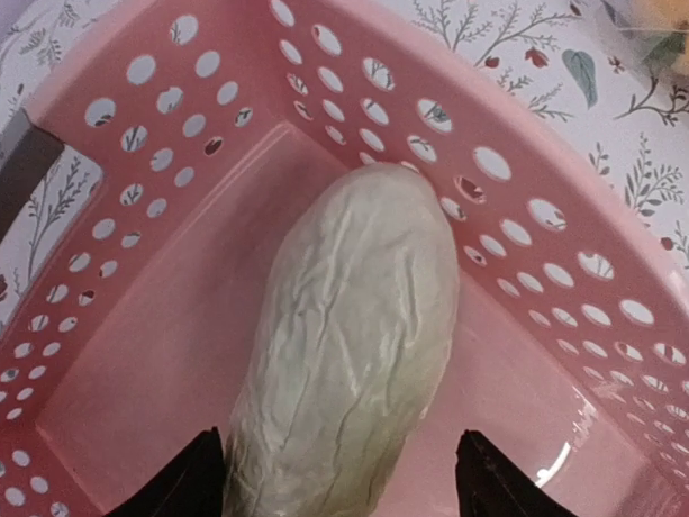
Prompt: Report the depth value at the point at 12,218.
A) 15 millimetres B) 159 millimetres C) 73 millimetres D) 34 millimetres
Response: C

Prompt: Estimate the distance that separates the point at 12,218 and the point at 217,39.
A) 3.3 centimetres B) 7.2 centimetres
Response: B

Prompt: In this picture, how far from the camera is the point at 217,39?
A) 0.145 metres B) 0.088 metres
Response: B

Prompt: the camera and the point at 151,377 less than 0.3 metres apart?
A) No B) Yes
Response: B

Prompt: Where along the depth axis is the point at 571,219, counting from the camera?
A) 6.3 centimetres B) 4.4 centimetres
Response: A

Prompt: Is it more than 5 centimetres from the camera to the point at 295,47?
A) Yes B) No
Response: A

